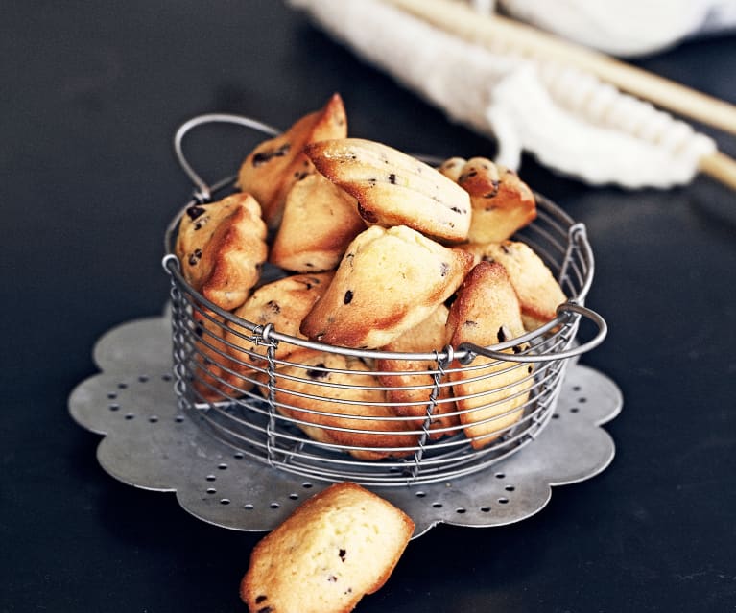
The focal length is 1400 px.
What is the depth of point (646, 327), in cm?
73.6
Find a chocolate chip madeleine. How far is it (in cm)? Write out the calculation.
Location: (386, 287)
Opposite edges: (307, 335), (457, 248)
Size in the image = √((457 - 307)² + (335 - 248)²) = 173 px
True size ≈ 6.7 cm
Depth = focal length × true size / size in the image = 1400 × 6.7 / 173 = 54.2 cm
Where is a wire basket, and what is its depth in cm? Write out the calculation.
Location: (355, 383)
Opposite edges: (175, 371), (597, 344)
Size in the image = √((597 - 175)² + (371 - 344)²) = 423 px
True size ≈ 17.5 cm
Depth = focal length × true size / size in the image = 1400 × 17.5 / 423 = 57.9 cm
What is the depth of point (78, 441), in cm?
61.1
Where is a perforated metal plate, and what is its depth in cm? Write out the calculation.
Location: (273, 490)
Opposite edges: (77, 421), (599, 471)
Size in the image = √((599 - 77)² + (471 - 421)²) = 524 px
True size ≈ 22.6 cm
Depth = focal length × true size / size in the image = 1400 × 22.6 / 524 = 60.4 cm
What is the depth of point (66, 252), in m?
0.76
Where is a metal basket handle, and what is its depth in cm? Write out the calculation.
Location: (528, 337)
Opposite edges: (459, 360), (605, 323)
Size in the image = √((605 - 459)² + (360 - 323)²) = 151 px
True size ≈ 5.8 cm
Depth = focal length × true size / size in the image = 1400 × 5.8 / 151 = 53.8 cm
